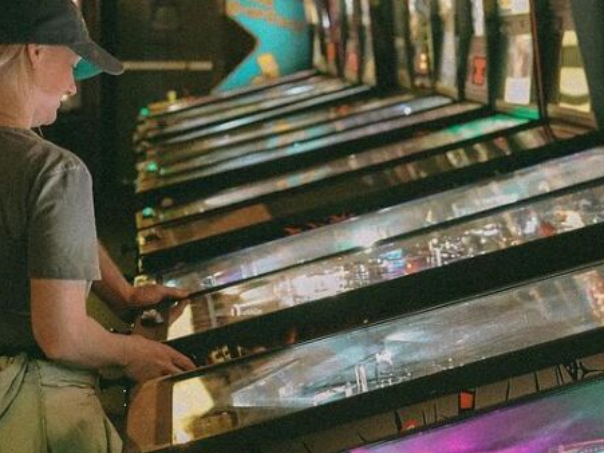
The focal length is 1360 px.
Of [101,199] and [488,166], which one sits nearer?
[488,166]

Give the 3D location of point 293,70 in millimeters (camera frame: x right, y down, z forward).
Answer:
(-58, -1107, 9668)

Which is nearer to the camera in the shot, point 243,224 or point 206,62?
point 243,224

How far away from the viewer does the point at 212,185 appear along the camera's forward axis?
462cm

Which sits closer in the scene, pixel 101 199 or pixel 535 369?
pixel 535 369

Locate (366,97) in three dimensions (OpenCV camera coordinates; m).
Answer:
(0.30, -0.61, 6.41)

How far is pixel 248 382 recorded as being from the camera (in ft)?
6.61

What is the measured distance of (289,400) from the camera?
1.86 metres

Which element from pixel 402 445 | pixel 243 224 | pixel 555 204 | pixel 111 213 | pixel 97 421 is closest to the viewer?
pixel 402 445

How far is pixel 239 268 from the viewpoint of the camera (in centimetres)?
313

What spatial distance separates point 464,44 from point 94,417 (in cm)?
324

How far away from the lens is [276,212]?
12.3 feet

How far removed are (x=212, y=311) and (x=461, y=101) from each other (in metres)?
2.62

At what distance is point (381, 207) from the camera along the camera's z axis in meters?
3.61

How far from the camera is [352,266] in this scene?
9.12ft

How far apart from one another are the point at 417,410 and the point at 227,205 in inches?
85.4

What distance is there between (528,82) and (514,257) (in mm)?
1890

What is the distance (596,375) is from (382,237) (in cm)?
145

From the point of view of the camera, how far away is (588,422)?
1.57 metres

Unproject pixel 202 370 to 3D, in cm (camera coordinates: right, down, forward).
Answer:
(-15, 22, 209)

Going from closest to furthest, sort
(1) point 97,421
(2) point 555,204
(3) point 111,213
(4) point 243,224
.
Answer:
(1) point 97,421
(2) point 555,204
(4) point 243,224
(3) point 111,213

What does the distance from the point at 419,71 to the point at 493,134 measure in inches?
68.5

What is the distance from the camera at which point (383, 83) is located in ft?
21.0
